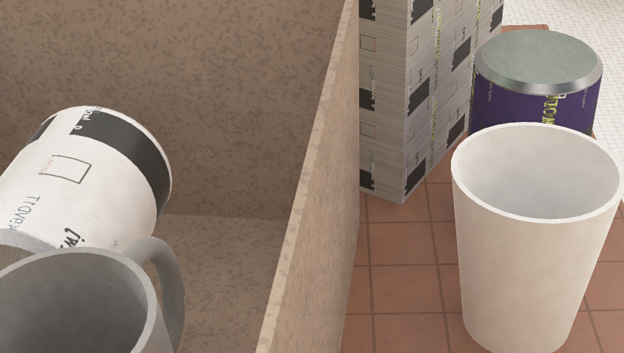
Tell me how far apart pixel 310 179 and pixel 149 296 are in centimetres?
7.3

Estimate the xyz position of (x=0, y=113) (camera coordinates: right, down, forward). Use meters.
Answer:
(-0.194, -0.039, 0.562)

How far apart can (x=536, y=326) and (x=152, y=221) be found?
0.667 ft

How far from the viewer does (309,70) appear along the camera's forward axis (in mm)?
511

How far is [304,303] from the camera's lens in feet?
1.112

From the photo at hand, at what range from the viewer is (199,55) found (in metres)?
0.516

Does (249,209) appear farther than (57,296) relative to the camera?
Yes

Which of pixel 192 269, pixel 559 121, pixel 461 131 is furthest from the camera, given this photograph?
pixel 461 131

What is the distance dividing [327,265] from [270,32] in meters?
0.155

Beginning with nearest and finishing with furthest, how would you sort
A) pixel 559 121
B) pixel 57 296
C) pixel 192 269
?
pixel 57 296
pixel 559 121
pixel 192 269

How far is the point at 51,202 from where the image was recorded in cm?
37.4

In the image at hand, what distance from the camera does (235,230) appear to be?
575 millimetres

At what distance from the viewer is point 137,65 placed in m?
0.526

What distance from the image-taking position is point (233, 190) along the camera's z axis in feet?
1.877

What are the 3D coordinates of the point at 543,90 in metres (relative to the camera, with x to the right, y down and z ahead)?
(0.128, -0.048, 0.500)

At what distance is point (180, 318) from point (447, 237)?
227 mm

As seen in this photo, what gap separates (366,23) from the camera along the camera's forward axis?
20.85 inches

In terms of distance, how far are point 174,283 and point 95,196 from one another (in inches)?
2.02

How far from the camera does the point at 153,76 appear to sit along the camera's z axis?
52.9 centimetres

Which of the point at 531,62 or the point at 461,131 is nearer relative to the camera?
the point at 531,62

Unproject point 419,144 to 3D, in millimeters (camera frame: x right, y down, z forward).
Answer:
(70, -21, 588)

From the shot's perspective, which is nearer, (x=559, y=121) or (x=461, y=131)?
(x=559, y=121)
